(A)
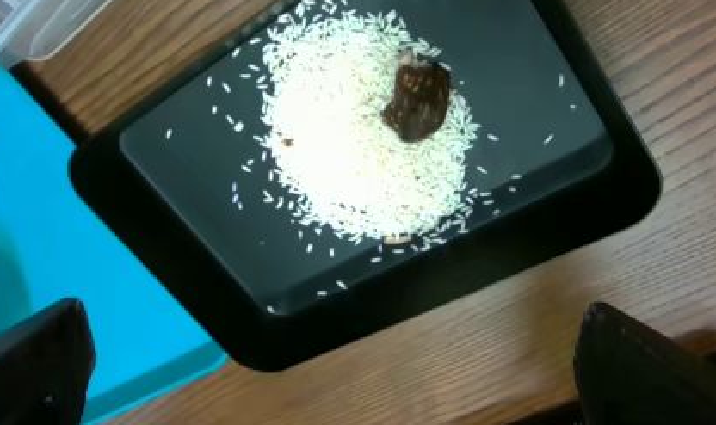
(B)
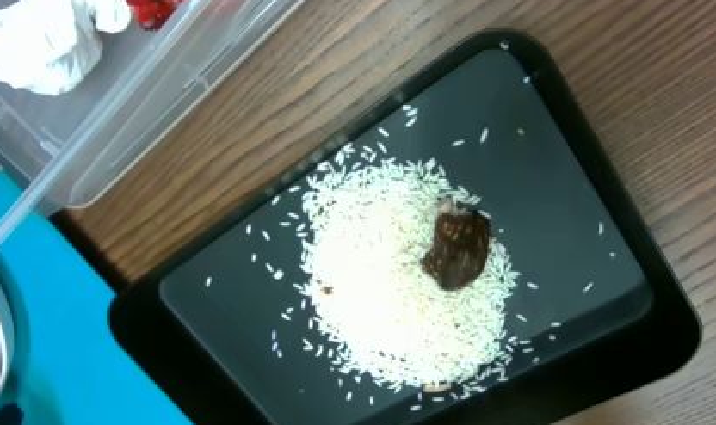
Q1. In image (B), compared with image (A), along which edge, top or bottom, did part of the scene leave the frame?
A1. bottom

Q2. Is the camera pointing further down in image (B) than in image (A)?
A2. no

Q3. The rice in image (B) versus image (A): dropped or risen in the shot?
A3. dropped

